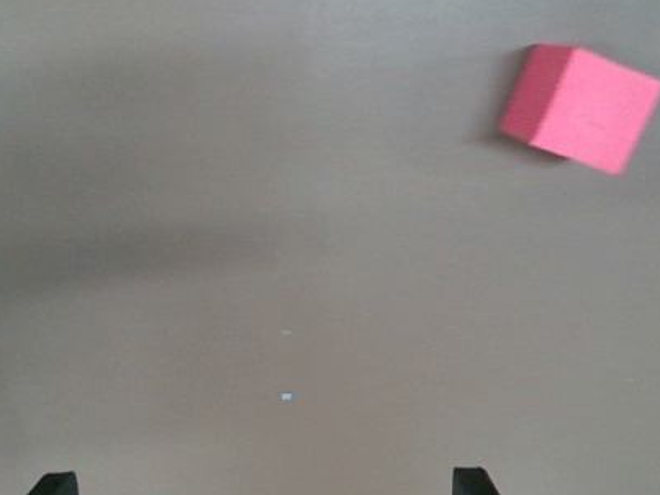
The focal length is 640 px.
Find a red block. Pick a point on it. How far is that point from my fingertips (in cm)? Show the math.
Where the fingertips would meet: at (266, 481), depth: about 16.4 cm
Red block: at (582, 107), depth: about 37.1 cm
Forward = object depth - fingertip depth = 37.1 - 16.4 = 20.7 cm
Right of the fingertips: about 17.2 cm
Down from the fingertips: about -14.4 cm
Total distance = sqrt(forward^2 + right^2 + down^2) = sqrt(20.7^2 + 17.2^2 + (-14.4)^2) = 30.5 cm
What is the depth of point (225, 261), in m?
0.45
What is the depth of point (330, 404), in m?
0.50
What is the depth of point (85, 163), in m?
0.42
